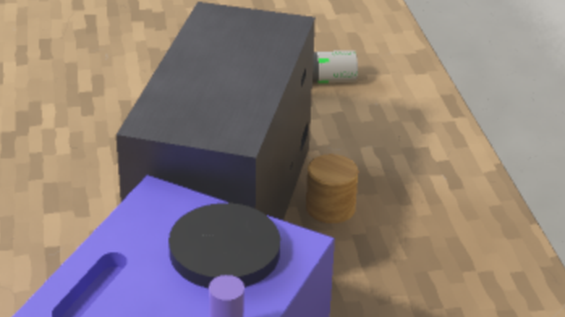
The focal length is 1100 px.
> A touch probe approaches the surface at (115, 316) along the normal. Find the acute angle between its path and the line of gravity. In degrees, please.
0
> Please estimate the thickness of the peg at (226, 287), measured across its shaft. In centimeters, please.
1.4
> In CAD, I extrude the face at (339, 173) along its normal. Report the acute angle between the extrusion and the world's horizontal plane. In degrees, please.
89
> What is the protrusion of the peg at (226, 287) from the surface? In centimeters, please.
2.7
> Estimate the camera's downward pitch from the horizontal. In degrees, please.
37
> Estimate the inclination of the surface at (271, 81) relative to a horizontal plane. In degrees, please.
0
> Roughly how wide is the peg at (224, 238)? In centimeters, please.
4.9
